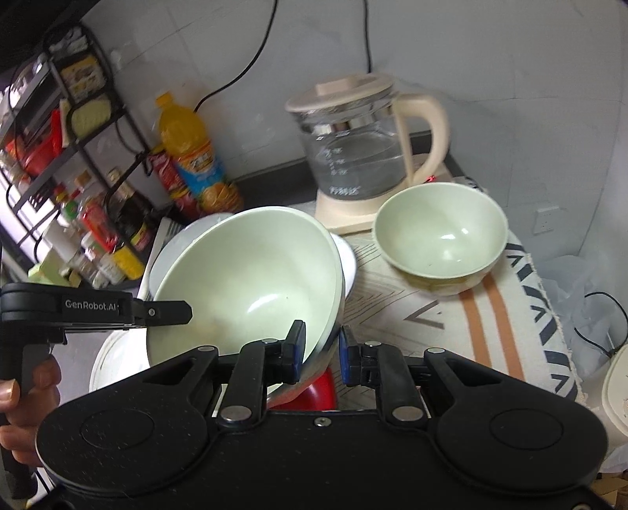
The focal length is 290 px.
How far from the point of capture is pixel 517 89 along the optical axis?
1.314 ft

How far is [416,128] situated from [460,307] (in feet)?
1.166

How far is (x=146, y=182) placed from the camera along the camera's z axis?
0.532m

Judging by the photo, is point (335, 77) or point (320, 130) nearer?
point (320, 130)

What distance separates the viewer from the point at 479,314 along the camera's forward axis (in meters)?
0.276

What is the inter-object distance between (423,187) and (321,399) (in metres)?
0.268

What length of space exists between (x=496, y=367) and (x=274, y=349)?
0.790 ft

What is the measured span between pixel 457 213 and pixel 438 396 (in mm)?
304

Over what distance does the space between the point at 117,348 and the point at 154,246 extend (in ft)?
0.641

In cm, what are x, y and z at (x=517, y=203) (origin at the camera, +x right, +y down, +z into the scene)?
(48.2, -13.7, 59.9)

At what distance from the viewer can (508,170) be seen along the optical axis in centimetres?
53.5

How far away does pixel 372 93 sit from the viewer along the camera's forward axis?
286 mm

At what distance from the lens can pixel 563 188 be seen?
552 mm

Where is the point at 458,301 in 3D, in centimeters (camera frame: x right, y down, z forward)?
(14.9, 4.6, 29.5)

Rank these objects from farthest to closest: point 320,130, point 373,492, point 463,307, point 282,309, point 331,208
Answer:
1. point 331,208
2. point 320,130
3. point 463,307
4. point 282,309
5. point 373,492

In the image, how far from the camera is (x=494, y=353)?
0.244 metres

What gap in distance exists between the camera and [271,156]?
0.537m

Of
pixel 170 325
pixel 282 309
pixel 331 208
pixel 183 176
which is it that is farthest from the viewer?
pixel 183 176

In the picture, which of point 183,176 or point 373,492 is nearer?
point 373,492

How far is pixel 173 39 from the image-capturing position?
346 millimetres

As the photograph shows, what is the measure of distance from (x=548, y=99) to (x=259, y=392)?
27.19 inches

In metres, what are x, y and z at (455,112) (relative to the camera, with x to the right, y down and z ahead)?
(0.247, -0.273, 0.457)

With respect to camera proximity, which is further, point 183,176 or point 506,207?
point 506,207
